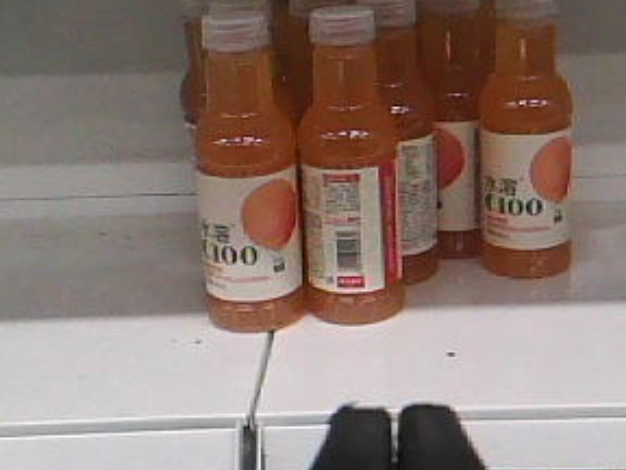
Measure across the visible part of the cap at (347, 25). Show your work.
Physical size ~ 3.8 cm
Endpoints: (311, 25), (374, 25)
Size in pixels = 374 - 311 = 63 px
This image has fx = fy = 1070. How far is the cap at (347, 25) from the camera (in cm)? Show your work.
Distance = focal length * physical size / size in pixels = 1070 * 3.8 / 63 = 64.5 cm
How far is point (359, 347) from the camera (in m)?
0.659
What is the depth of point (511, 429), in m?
0.577
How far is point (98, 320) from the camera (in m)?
0.708
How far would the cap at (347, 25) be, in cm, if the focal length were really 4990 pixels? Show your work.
Distance = focal length * physical size / size in pixels = 4990 * 3.8 / 63 = 301.0 cm
